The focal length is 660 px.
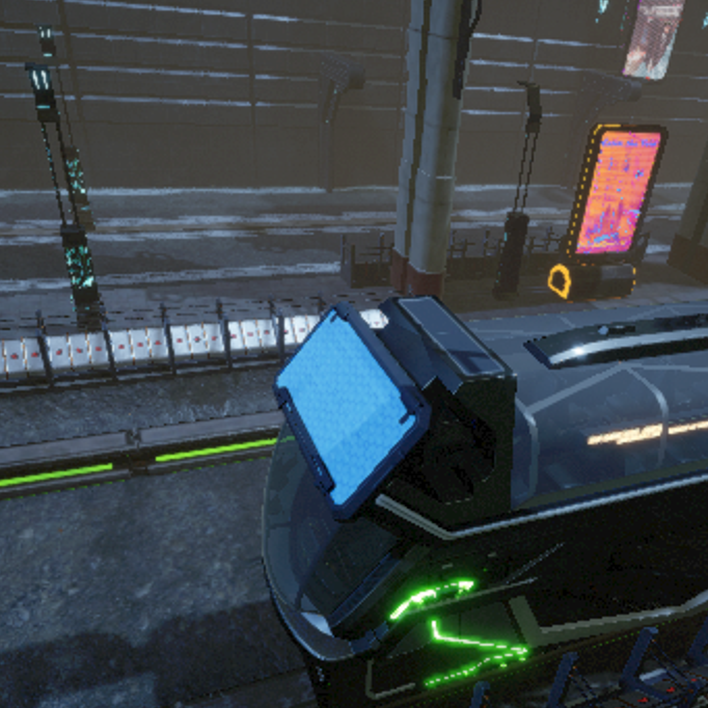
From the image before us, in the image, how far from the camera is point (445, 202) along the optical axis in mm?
17475

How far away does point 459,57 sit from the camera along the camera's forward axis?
15.8m

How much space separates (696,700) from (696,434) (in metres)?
3.29

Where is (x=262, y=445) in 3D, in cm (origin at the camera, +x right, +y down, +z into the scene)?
(-191, 206, 1451)

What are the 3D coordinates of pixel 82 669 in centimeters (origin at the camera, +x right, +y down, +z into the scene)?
(-398, 469, 967)

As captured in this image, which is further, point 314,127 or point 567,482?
point 314,127

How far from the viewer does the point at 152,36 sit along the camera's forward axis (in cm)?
2588

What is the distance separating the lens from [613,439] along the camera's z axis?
6726 mm

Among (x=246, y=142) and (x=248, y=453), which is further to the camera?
(x=246, y=142)

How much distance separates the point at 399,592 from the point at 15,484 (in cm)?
945

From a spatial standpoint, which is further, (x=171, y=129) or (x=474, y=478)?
(x=171, y=129)

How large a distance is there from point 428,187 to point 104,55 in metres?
14.3

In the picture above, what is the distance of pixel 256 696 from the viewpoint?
27.8 feet

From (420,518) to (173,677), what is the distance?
19.1 ft

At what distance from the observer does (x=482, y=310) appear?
63.4 feet

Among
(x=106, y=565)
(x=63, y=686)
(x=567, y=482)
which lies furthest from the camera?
(x=106, y=565)

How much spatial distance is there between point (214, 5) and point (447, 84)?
13.3 m

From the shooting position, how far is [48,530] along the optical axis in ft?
40.3

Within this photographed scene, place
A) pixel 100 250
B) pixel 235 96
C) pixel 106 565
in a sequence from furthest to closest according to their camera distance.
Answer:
pixel 235 96, pixel 100 250, pixel 106 565

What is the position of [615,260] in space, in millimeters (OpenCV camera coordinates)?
(8330, -2845, 20892)

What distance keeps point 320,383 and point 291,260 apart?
49.8ft

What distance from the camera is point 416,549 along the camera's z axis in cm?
640

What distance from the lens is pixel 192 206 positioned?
2621 centimetres
